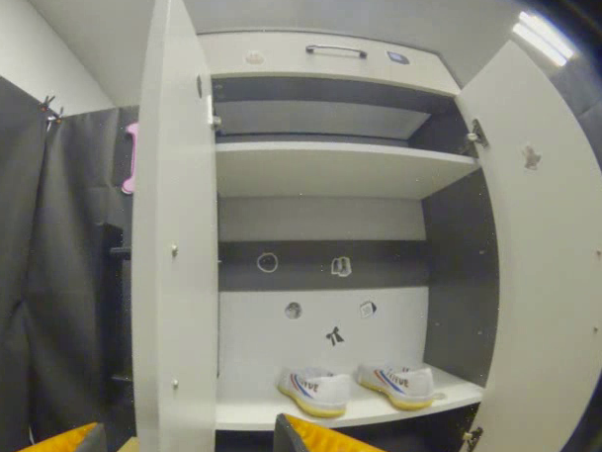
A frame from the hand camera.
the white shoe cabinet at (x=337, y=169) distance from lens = 595 millimeters
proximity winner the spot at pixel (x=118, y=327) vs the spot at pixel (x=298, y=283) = The spot at pixel (x=298, y=283)
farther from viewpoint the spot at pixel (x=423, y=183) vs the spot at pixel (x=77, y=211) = The spot at pixel (x=77, y=211)
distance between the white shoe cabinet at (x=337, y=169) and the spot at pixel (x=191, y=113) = 360 millimeters
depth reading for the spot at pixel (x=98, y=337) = 808 millimeters
